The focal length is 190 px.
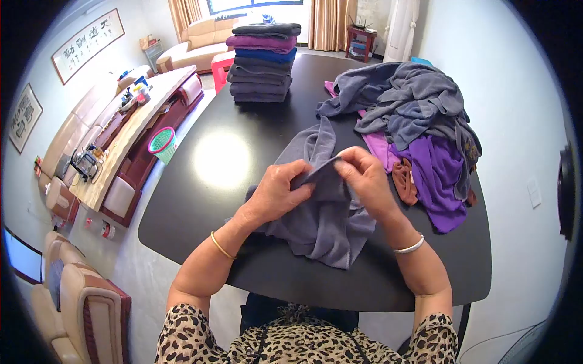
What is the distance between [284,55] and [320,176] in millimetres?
357

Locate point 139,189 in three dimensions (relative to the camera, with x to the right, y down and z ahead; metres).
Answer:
(-1.260, -0.026, 1.202)

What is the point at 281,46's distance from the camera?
36.7 cm

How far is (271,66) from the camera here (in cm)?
41.9

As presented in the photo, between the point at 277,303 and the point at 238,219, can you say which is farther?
the point at 277,303

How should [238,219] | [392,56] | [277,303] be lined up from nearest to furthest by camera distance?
[238,219]
[277,303]
[392,56]

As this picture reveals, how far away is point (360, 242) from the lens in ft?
1.087

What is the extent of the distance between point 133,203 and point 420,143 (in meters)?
1.814

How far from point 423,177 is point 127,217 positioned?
1811 mm

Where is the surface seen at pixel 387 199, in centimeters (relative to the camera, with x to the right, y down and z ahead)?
(13.7, 0.9, 23.1)

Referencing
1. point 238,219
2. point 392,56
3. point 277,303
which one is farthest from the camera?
point 392,56

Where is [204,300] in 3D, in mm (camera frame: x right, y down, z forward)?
(-147, 190, 262)

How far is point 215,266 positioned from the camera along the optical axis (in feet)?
0.865

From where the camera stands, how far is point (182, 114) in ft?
5.192

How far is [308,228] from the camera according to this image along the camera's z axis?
0.978ft

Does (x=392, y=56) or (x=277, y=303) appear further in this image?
(x=392, y=56)

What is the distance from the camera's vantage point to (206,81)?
82.45 inches

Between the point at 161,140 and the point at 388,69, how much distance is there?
1.610m

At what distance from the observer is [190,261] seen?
259 millimetres

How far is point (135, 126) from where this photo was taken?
3.465ft

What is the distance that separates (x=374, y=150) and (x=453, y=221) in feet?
0.921

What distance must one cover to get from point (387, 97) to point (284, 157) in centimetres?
36.2
